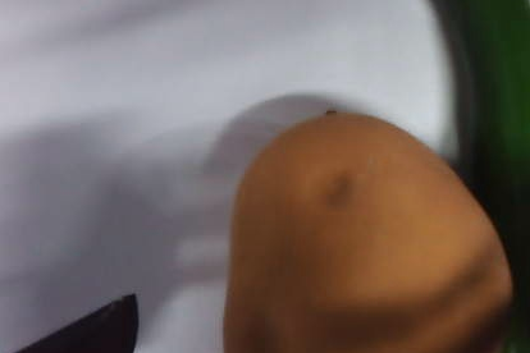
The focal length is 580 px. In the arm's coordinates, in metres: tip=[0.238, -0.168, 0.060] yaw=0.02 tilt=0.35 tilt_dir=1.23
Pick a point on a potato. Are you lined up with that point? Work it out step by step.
Potato: pixel (365, 311)
Going straight down, the gripper lands at: (335, 312)
Gap right in the image ≈ 0.003 m
Gap up in the image ≈ 0.005 m
Image right, in the arm's axes = (cos(yaw), sin(yaw)) = (cos(0.02), sin(0.02)) = (1.000, 0.020)
Image up, in the arm's axes = (-sin(yaw), cos(yaw)) = (-0.020, 1.000)
Move = gap right × image right + gap up × image up = 0.003 × (1.000, 0.020) + 0.005 × (-0.020, 1.000) = (0.003, 0.005) m
Target = tip + move = (0.238, -0.168) + (0.003, 0.005) = (0.241, -0.163) m
Length of the move = √(0.003² + 0.005²) = 0.006 m
Lined up (within 0.02 m)? 0.006 < 0.02, so yes
